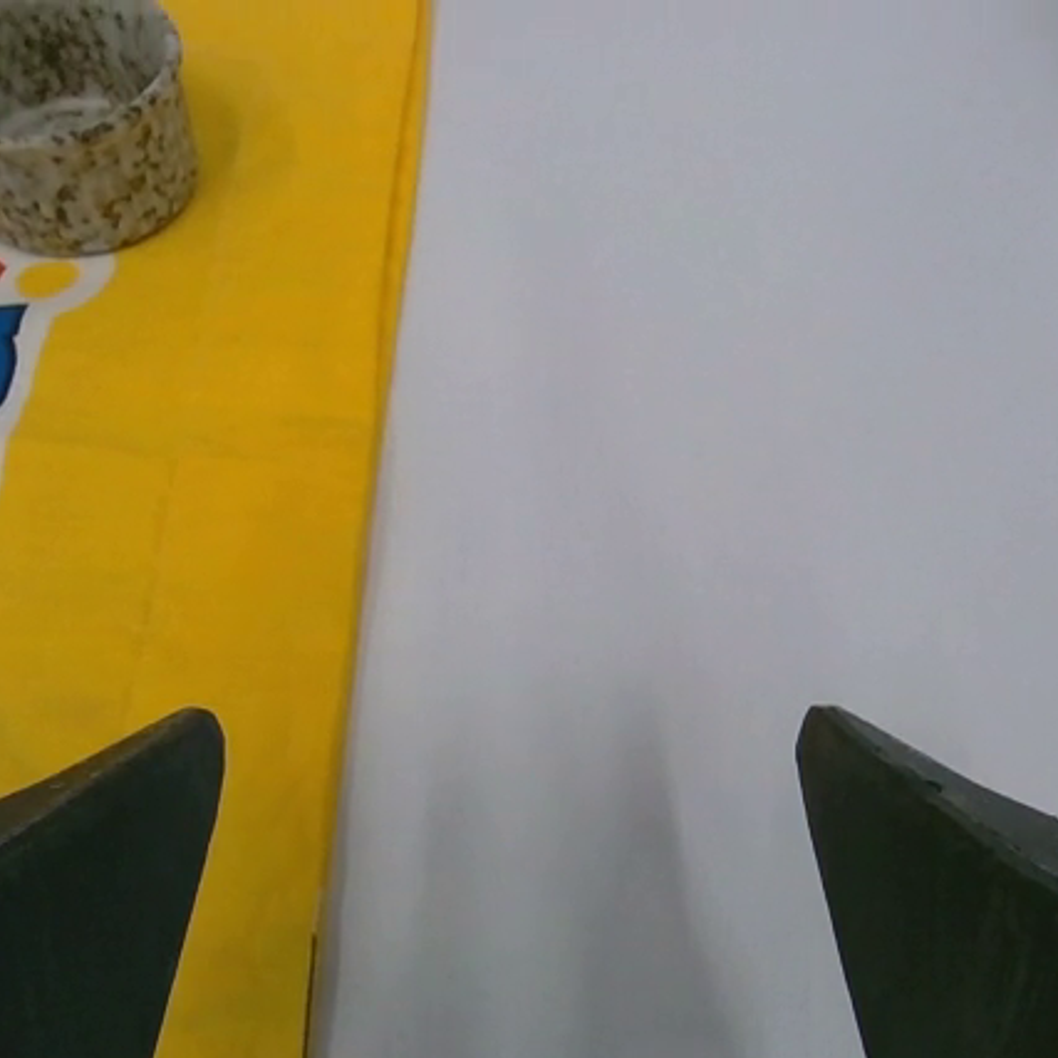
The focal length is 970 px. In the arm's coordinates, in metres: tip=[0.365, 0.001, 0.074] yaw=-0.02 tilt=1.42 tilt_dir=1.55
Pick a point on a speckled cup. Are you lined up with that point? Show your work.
Speckled cup: pixel (48, 105)
Where the gripper would land if lowered straight down: (495, 848)
Gap right in the image ≈ -0.135 m
Gap up in the image ≈ 0.206 m
Image right, in the arm's axes = (cos(yaw), sin(yaw)) = (cos(-0.02), sin(-0.02)) = (1.000, -0.020)
Image up, in the arm's axes = (-sin(yaw), cos(yaw)) = (0.020, 1.000)
Move = gap right × image right + gap up × image up = -0.135 × (1.000, -0.020) + 0.206 × (0.020, 1.000) = (-0.131, 0.209) m
New position = tip + move = (0.365, 0.001) + (-0.131, 0.209) = (0.234, 0.210) m
Length of the move = √((-0.131)² + 0.209²) = 0.247 m
Lined up (within 0.02 m)? 0.247 ≥ 0.02, so no
